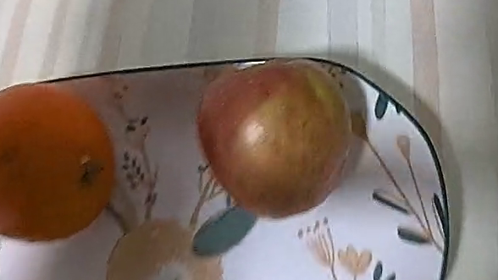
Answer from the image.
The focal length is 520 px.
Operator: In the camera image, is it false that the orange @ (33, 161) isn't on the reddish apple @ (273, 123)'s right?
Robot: no
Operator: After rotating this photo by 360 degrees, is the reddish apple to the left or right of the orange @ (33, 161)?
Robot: right
